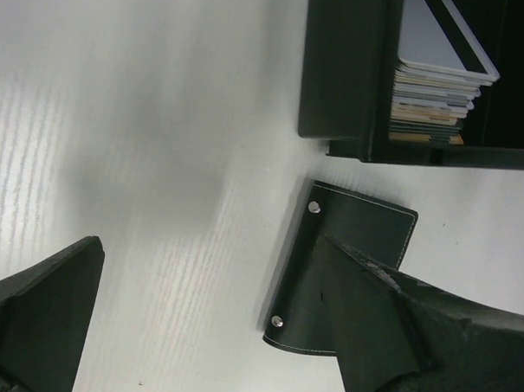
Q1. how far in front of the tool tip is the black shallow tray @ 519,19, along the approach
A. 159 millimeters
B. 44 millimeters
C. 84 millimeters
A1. A.

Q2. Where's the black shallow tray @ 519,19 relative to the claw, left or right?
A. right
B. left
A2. A.

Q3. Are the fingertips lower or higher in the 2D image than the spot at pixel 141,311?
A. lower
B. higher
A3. B.

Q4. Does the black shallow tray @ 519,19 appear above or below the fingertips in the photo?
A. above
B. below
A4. A.

